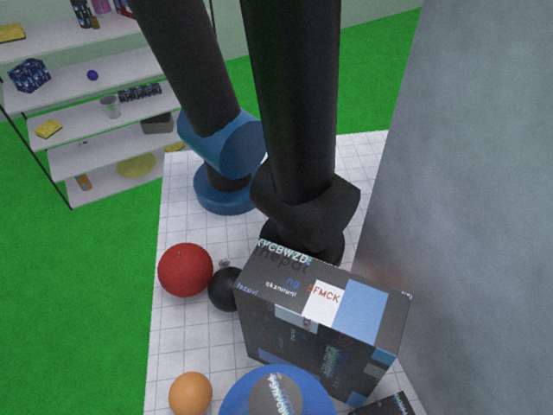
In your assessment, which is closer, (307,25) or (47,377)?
(307,25)

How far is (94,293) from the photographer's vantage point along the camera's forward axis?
4.987 ft

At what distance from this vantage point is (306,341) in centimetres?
38.1

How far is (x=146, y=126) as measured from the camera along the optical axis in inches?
72.10

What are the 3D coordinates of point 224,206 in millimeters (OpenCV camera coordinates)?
(-93, -2, 658)

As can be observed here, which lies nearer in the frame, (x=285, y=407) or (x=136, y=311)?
(x=285, y=407)

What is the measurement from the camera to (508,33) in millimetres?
227

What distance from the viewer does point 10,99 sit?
4.716 ft

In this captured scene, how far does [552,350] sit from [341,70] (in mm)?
2573

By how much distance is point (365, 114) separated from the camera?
7.418 feet

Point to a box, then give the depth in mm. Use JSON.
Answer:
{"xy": [320, 320], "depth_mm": 338}

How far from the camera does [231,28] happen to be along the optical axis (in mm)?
2547

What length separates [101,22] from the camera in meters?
1.45

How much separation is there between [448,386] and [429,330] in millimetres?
60

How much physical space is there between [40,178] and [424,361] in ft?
6.89

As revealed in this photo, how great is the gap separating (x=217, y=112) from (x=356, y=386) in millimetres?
396

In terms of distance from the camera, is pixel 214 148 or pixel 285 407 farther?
pixel 214 148

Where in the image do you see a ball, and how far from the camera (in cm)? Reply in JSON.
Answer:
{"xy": [190, 394], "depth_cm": 44.1}

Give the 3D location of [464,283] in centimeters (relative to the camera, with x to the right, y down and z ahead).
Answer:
(16.8, 6.8, 33.1)
